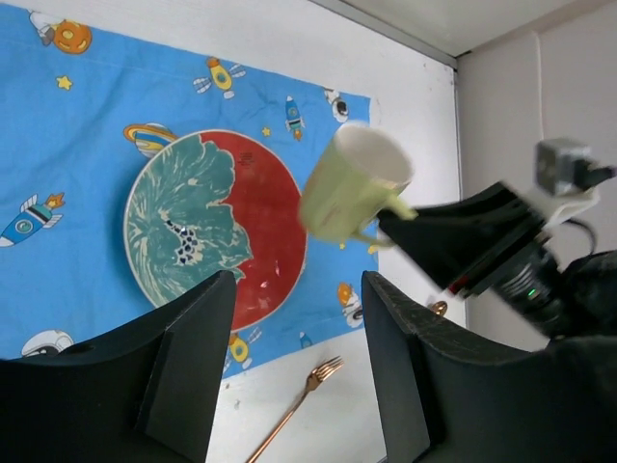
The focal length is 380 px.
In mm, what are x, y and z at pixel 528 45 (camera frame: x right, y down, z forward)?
(429, -377, 736)

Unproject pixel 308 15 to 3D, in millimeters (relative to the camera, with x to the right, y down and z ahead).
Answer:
(-5, -304, 515)

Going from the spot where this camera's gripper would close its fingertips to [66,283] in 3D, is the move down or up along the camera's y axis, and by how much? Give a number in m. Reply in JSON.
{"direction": "down", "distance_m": 0.023}

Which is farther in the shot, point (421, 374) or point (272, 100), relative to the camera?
point (272, 100)

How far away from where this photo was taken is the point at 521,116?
2.475ft

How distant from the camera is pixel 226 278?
0.140 m

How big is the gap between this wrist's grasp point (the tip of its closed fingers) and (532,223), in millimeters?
233

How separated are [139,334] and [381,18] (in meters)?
0.691

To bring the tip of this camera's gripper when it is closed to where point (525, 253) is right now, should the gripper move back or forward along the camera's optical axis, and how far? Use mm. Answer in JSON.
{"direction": "forward", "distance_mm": 153}

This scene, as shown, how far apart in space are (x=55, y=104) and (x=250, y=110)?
0.196 m

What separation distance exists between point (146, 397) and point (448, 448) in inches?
2.24

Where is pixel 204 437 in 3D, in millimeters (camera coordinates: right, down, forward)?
(-31, 59, 110)

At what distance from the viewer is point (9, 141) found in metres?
0.296

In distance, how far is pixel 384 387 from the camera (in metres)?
0.108

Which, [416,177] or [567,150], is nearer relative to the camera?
[567,150]

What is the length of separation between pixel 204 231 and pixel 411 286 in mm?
405

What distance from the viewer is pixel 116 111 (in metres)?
0.349

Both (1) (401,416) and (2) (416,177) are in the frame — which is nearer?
(1) (401,416)

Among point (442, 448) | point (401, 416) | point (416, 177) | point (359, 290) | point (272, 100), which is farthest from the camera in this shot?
point (416, 177)

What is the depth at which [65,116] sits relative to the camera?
1.056 feet

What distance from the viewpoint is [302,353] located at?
1.628ft

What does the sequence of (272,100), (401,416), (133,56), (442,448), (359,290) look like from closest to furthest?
(442,448), (401,416), (133,56), (272,100), (359,290)

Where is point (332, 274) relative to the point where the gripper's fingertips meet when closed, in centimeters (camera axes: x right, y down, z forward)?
(3.5, 3.6, 37.7)

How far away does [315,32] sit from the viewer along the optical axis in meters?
0.522

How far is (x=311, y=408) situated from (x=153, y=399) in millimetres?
476

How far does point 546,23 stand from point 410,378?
0.868 meters

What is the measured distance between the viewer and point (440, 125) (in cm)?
74.4
